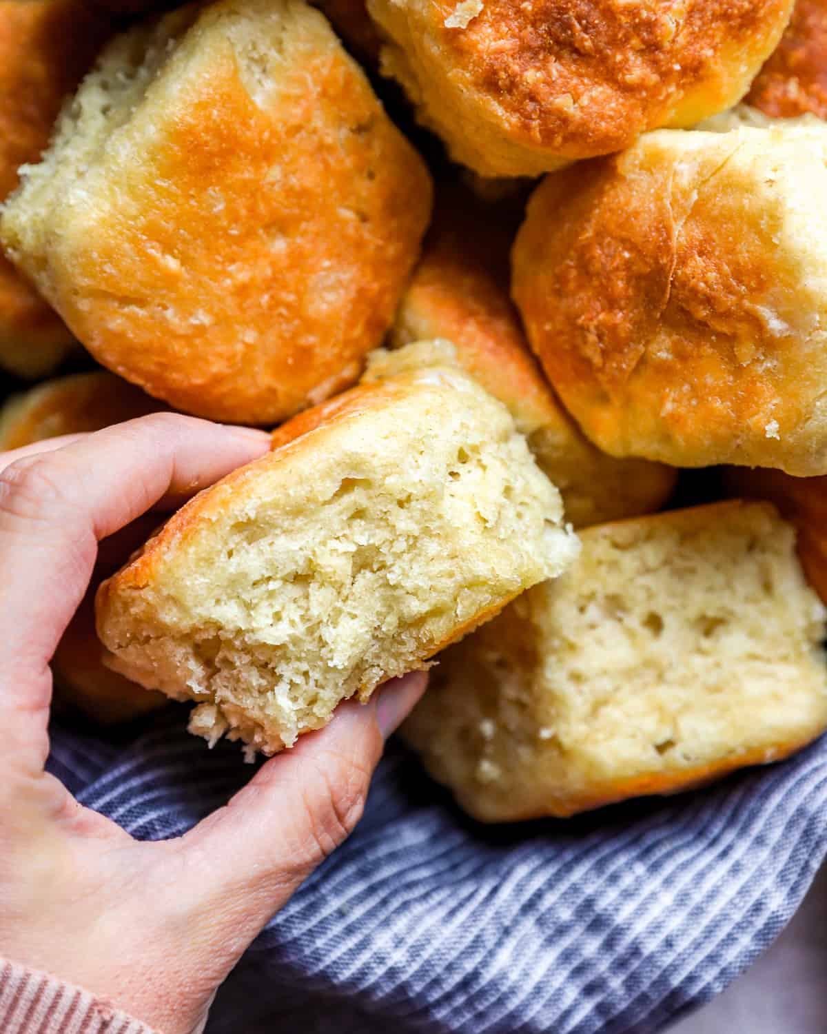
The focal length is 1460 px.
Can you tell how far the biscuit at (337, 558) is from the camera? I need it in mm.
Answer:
205 millimeters
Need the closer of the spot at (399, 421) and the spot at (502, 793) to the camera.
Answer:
The spot at (399, 421)
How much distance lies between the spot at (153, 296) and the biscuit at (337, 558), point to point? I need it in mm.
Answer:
54 millimeters
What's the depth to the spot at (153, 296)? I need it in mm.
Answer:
227 millimeters
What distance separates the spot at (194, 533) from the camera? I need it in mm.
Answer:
204 millimeters
